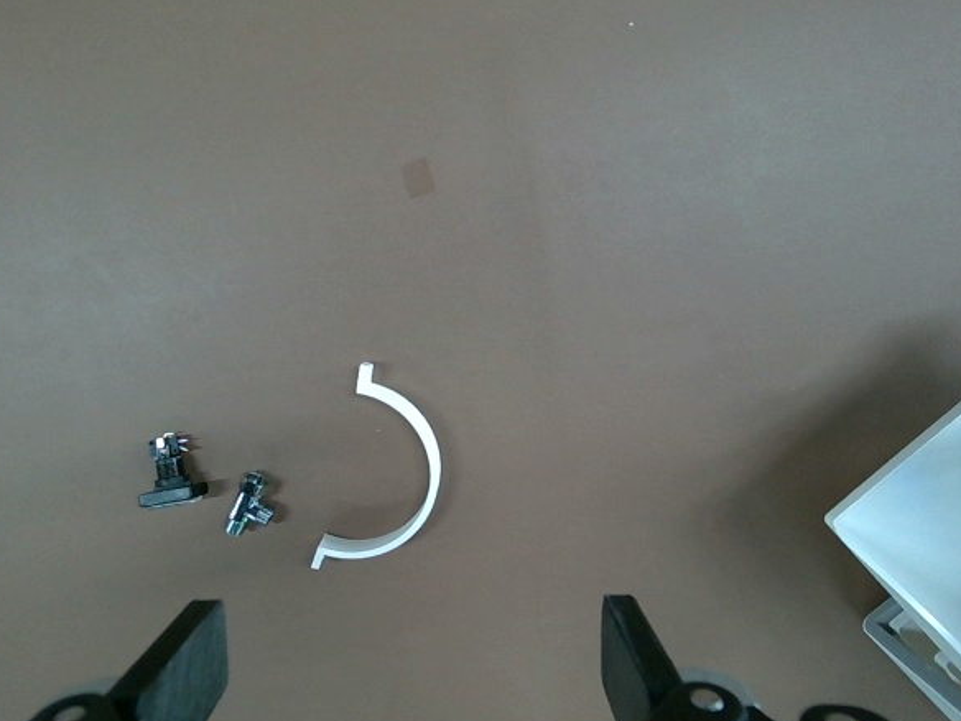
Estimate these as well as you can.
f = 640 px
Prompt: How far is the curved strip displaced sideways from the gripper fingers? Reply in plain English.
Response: Probably 10.5 cm left.

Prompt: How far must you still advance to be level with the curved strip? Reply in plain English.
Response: Something like 41.1 cm.

